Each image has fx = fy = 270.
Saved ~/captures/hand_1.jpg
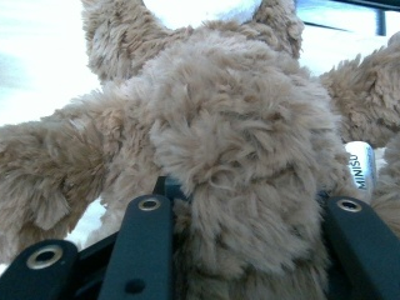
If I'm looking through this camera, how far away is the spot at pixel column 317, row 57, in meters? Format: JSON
{"value_m": 0.303}
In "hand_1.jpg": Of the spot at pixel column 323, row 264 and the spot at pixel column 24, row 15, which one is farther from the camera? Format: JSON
{"value": "spot at pixel column 24, row 15"}
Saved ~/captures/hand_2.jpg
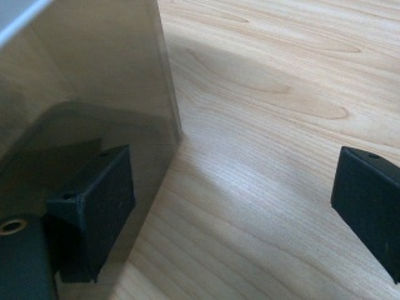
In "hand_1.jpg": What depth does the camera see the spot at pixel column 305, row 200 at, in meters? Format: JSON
{"value_m": 0.069}
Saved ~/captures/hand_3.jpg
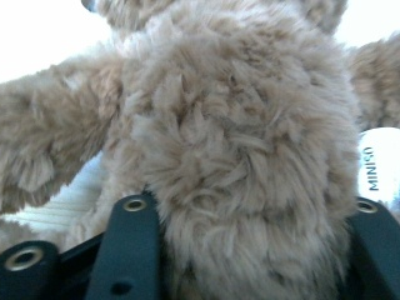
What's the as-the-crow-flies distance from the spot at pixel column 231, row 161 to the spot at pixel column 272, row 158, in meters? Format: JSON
{"value_m": 0.011}
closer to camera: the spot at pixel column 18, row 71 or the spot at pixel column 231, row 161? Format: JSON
{"value": "spot at pixel column 231, row 161"}
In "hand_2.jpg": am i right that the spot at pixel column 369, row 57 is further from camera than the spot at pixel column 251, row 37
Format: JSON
{"value": false}
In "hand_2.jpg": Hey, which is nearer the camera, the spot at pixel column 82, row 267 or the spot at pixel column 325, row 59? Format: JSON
{"value": "spot at pixel column 82, row 267"}
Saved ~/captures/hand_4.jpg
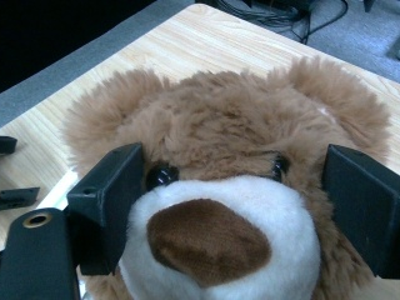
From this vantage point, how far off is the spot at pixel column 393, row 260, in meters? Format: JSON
{"value_m": 0.068}
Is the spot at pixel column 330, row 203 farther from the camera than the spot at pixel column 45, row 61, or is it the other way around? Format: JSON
{"value": "spot at pixel column 45, row 61"}
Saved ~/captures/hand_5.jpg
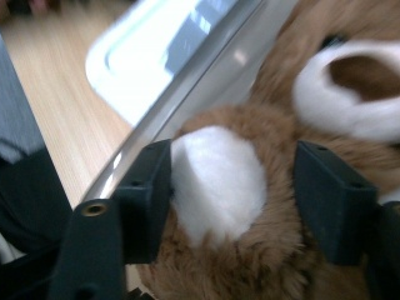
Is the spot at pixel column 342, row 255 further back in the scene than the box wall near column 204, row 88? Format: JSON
{"value": false}
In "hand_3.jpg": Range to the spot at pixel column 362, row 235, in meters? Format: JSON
{"value_m": 0.063}
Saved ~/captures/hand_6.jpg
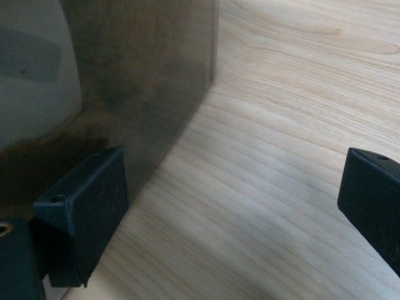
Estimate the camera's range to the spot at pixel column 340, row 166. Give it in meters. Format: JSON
{"value_m": 0.139}
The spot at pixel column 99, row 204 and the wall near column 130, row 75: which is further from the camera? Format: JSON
{"value": "wall near column 130, row 75"}
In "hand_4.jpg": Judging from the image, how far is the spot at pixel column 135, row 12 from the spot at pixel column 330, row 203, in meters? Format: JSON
{"value_m": 1.719}
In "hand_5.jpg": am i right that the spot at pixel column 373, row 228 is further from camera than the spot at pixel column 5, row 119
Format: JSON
{"value": false}
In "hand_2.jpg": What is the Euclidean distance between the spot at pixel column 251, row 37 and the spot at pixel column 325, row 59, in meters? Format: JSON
{"value_m": 0.064}
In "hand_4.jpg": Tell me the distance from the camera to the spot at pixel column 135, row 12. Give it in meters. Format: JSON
{"value_m": 1.556}
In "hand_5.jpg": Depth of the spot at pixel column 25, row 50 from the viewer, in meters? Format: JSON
{"value_m": 0.299}
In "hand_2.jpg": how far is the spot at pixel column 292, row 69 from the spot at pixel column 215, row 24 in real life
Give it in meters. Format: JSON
{"value_m": 0.092}
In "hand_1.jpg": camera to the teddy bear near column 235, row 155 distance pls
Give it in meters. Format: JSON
{"value_m": 0.072}
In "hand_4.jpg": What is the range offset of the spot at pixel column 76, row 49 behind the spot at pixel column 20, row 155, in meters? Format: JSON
{"value_m": 1.039}
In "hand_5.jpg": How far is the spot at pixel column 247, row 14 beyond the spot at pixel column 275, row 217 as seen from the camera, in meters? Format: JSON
{"value_m": 0.180}
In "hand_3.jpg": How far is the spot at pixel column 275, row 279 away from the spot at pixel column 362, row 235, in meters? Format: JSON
{"value_m": 0.023}
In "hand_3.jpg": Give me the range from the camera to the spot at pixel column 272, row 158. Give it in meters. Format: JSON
{"value_m": 0.069}
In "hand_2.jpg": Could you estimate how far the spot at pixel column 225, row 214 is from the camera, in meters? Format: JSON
{"value_m": 0.148}
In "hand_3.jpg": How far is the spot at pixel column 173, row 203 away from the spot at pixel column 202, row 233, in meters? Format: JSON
{"value_m": 0.011}
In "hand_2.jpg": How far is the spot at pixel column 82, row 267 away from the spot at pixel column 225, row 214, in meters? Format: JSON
{"value_m": 0.090}
